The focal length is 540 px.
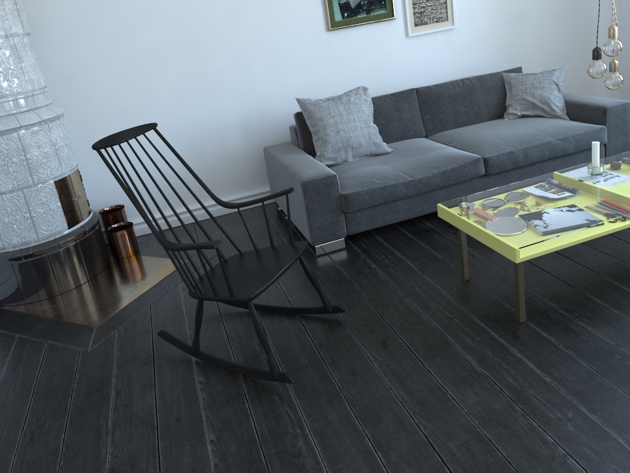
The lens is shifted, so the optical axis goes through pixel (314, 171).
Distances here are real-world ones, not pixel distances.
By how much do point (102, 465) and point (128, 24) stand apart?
2.72 meters

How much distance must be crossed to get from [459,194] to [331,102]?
1034mm

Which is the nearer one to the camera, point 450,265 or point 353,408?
point 353,408

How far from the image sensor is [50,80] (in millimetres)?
3589

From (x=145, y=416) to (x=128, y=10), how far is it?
8.56 feet

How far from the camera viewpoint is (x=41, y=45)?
139 inches

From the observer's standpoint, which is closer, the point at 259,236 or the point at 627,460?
the point at 627,460

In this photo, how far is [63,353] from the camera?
104 inches

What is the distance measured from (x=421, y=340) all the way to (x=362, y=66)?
248cm

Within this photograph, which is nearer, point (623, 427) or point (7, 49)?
point (623, 427)

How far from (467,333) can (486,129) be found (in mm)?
1974

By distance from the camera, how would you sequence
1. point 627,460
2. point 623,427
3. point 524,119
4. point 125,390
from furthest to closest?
1. point 524,119
2. point 125,390
3. point 623,427
4. point 627,460

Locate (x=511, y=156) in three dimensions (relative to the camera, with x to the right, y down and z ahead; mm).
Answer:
(1243, -95, 3425)

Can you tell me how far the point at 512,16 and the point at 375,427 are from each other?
374 centimetres

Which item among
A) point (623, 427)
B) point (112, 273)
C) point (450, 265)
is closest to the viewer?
point (623, 427)

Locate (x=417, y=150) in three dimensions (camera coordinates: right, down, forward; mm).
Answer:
(689, -143, 3646)

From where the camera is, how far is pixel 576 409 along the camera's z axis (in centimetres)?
182

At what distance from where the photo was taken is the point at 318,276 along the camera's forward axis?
9.80 feet

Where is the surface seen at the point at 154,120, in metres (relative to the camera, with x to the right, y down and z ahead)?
(-1.14, -0.37, 3.85)

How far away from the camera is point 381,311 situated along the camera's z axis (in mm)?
2564

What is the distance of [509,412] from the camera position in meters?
1.85

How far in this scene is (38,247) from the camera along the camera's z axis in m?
3.16

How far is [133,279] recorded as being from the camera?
330 cm
